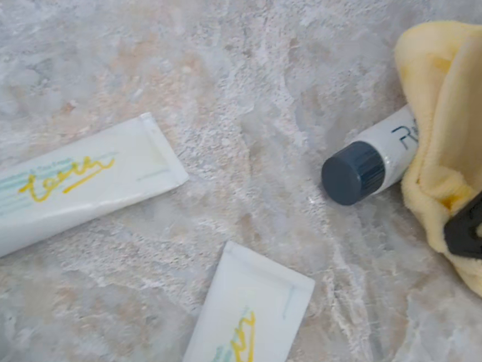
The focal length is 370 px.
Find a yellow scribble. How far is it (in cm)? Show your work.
Location: (89, 163)
Edges: (18, 193), (113, 164)
Span in the image = sqrt((113 - 18)^2 + (193 - 164)^2) = 99 px
Actual span ≈ 4.6 cm
Distance = focal length * actual span / span in the image = 370 * 4.6 / 99 = 17.2 cm
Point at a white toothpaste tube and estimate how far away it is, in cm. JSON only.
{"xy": [256, 304], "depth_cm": 18.1}
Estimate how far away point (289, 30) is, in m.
0.258
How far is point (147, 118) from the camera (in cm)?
21.6
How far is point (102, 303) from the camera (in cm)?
18.0
